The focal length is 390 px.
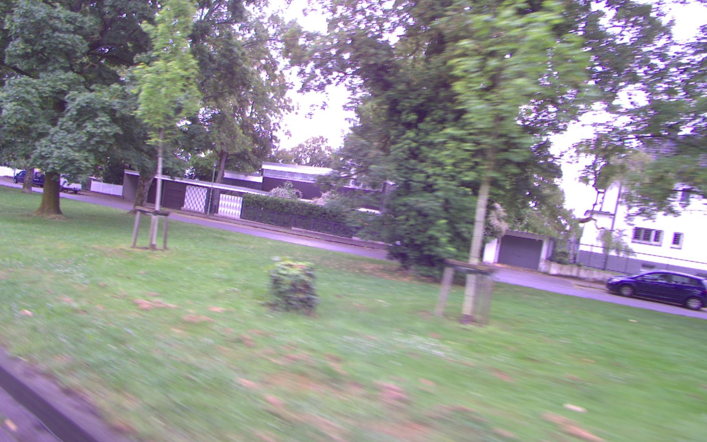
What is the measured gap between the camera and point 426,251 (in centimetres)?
1131

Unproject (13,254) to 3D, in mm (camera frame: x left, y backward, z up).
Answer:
(6566, -7525, -619)

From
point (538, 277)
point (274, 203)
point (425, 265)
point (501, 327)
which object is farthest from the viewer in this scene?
point (274, 203)

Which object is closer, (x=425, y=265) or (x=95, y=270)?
(x=95, y=270)

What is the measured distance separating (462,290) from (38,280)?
9.20 m

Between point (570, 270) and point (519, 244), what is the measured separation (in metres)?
4.21

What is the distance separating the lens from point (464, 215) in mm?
11867

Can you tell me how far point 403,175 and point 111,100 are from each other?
9843 millimetres

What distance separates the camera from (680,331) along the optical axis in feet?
29.0

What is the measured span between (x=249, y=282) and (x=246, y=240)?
1043cm

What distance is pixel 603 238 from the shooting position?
24.2 m

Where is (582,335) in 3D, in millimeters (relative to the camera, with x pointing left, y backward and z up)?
(-3878, -6561, -1877)

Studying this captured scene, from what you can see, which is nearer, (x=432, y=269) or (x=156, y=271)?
(x=156, y=271)

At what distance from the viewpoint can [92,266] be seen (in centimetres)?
749

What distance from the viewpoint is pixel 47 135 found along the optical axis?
41.2 feet

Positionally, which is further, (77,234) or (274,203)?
(274,203)

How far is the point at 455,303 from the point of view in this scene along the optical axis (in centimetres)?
808

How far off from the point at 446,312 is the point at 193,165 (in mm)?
48116

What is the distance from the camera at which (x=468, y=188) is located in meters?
10.5

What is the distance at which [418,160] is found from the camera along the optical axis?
12.3 m

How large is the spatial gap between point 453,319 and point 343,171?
7918 millimetres

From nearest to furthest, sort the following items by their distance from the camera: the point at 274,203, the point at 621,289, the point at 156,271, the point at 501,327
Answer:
the point at 501,327 < the point at 156,271 < the point at 621,289 < the point at 274,203

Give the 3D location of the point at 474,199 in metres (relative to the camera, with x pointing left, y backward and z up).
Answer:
(-3.75, -12.17, 0.63)
